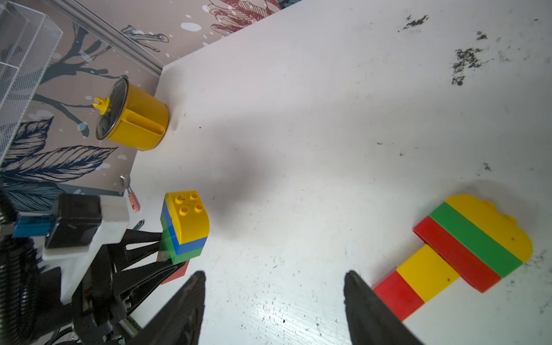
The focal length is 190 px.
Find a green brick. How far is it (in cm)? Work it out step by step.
Location: (491, 253)
Opposite edges: (468, 249), (482, 231)
Size in pixels = sqrt((482 - 468)**2 + (249 - 231)**2) = 23 px
True size ~ 1.9 cm
Distance = focal length * true size / size in pixels = 190 * 1.9 / 23 = 15.7 cm
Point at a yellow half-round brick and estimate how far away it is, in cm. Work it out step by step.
Location: (495, 224)
Opposite edges: (485, 232), (499, 214)
Size in pixels = sqrt((499 - 485)**2 + (232 - 214)**2) = 23 px
True size ~ 1.9 cm
Distance = focal length * true size / size in pixels = 190 * 1.9 / 23 = 15.7 cm
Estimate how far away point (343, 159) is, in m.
0.28
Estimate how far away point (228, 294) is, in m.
0.33
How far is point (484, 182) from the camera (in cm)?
20.1
